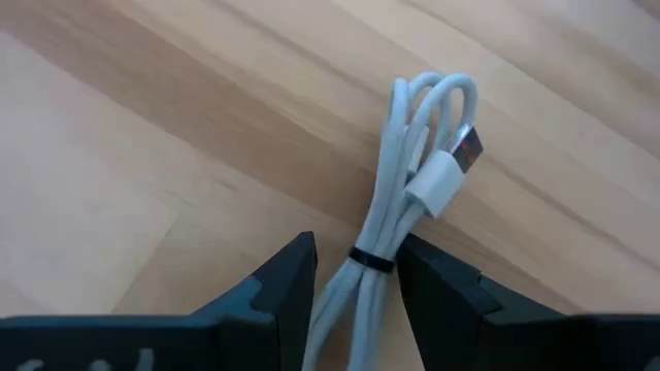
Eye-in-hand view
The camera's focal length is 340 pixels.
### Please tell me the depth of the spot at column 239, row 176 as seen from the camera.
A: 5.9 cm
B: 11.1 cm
B

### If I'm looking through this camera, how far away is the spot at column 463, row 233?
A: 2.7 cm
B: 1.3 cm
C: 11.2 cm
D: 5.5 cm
C

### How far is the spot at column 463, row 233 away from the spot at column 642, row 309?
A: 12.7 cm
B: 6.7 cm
B

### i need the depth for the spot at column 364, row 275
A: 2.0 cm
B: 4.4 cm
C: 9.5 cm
C

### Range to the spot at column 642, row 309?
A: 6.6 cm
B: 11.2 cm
B

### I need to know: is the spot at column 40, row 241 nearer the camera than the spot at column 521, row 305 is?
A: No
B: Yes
A

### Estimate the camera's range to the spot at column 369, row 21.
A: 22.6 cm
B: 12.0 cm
B

